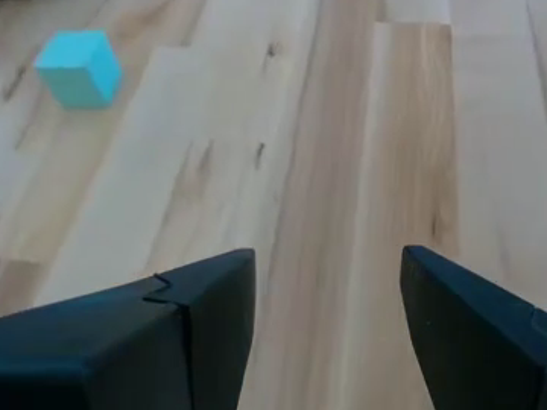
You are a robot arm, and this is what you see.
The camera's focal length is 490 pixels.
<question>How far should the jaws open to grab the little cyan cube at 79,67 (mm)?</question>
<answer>45</answer>
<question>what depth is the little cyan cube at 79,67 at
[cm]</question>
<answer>25</answer>
